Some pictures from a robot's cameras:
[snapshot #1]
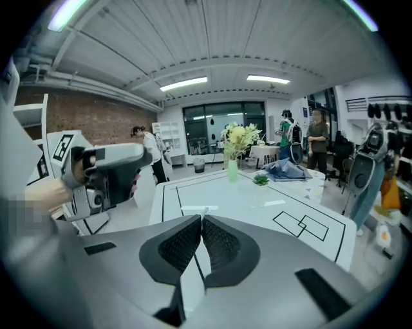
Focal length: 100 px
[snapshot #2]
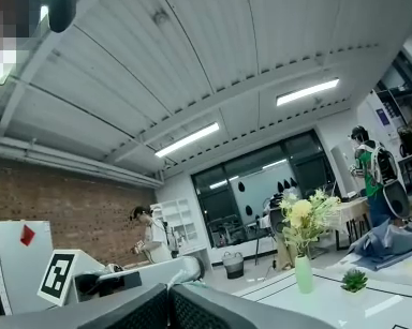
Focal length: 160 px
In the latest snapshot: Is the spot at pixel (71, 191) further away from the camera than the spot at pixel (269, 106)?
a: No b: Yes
a
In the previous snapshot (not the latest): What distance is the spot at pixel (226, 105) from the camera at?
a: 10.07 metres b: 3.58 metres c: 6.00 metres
b
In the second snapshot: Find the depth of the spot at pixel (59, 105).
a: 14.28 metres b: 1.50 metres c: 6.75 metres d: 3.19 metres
b
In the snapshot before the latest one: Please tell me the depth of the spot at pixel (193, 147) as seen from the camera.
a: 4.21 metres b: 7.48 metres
a
